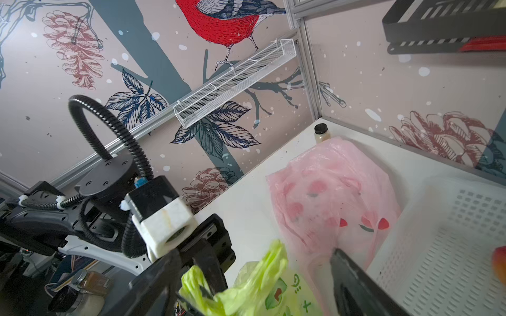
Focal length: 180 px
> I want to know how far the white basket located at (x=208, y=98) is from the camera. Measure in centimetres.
Approximately 60.9 cm.
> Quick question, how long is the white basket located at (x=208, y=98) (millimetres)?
Somewhere around 457 mm.
